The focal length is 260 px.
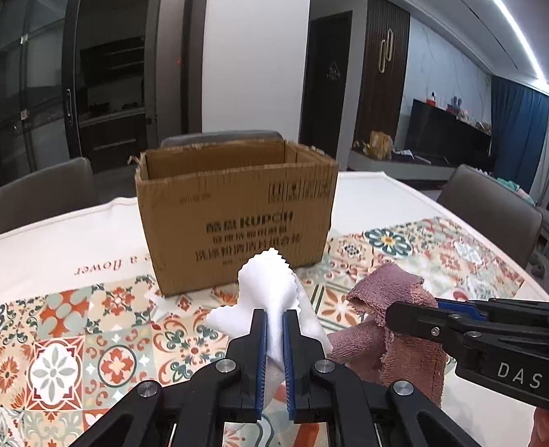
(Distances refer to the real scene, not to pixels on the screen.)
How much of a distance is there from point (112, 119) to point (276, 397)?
3390mm

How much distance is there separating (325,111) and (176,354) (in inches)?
130.59

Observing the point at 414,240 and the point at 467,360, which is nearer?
the point at 467,360

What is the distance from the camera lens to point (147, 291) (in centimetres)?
29.8

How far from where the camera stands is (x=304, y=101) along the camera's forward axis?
3.426 meters

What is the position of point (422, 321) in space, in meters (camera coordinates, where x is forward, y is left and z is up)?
(0.109, -0.077, -0.049)

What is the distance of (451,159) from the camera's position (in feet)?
10.273

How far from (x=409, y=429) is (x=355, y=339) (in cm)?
12.7

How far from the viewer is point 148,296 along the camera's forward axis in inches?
11.44

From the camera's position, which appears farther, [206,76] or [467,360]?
[206,76]

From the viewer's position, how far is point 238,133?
69.5 centimetres

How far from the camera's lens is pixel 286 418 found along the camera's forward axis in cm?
17.5

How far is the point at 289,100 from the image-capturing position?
1.390m

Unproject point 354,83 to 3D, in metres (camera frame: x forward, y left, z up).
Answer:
(2.412, -0.860, 1.560)

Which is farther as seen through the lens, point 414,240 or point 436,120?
point 436,120

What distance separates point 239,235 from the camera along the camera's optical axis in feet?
0.940

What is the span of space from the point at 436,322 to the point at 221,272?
250 millimetres

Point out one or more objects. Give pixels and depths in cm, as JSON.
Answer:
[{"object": "patterned table runner", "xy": [70, 344], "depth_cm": 20.5}, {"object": "cardboard box", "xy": [236, 215], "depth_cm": 27.2}]
